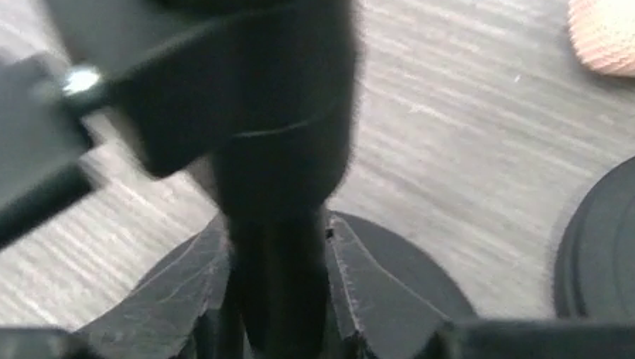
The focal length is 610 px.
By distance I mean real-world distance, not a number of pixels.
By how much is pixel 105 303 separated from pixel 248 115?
0.149 metres

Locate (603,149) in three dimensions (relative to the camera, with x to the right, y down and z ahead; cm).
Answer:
(9.9, -1.1, 21.4)

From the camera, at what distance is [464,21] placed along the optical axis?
254 mm

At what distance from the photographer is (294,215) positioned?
0.296 ft

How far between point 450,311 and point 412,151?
2.49 inches

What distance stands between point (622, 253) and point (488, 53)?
0.101 meters

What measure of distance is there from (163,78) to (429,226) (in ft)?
0.498

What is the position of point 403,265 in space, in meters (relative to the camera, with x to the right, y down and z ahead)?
(0.026, 0.026, 0.189)

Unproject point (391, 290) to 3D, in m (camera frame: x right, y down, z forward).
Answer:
(0.011, 0.017, 0.097)

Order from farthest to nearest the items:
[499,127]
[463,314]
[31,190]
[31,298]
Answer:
1. [499,127]
2. [31,298]
3. [463,314]
4. [31,190]

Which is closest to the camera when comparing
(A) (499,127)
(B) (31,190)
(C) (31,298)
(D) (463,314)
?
(B) (31,190)

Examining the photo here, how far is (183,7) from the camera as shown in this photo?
0.209 ft

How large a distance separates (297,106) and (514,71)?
183 mm

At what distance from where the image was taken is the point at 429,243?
201 mm

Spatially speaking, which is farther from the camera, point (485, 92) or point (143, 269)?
point (485, 92)

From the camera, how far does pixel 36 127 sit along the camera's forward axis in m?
0.068

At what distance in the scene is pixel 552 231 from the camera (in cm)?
20.0

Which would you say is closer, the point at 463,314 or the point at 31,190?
the point at 31,190

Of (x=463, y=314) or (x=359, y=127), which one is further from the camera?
(x=359, y=127)

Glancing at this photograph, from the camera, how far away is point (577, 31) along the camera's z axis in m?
0.224

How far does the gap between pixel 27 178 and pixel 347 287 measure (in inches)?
2.00

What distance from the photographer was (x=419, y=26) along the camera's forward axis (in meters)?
0.256

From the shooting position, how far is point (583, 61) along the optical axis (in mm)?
225
